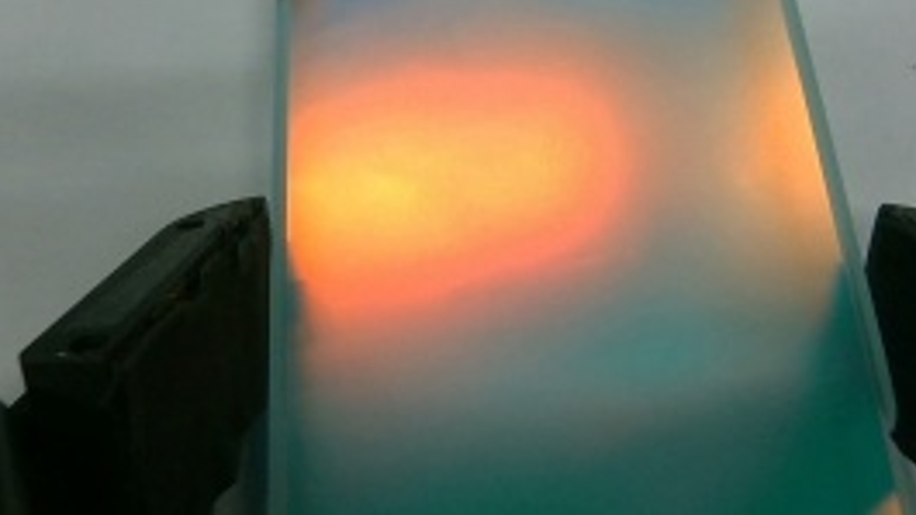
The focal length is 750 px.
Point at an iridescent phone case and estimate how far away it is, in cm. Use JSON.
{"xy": [582, 454], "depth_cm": 8.1}
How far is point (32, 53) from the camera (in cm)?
11.6
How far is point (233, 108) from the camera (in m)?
0.113
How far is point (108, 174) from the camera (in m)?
0.109
